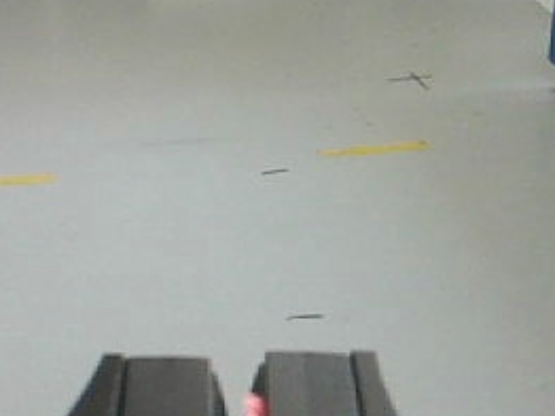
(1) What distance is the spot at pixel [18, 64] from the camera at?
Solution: 3.05 m
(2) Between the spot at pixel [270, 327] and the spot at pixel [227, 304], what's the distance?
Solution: 0.11 m
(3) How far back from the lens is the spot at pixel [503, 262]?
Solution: 2.10 m
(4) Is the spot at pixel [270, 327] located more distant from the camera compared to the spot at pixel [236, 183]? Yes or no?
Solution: no
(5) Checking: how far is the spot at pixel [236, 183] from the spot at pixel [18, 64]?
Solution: 1.01 m
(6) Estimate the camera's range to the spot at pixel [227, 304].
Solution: 1.97 m
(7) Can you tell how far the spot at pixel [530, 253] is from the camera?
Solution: 2.12 m
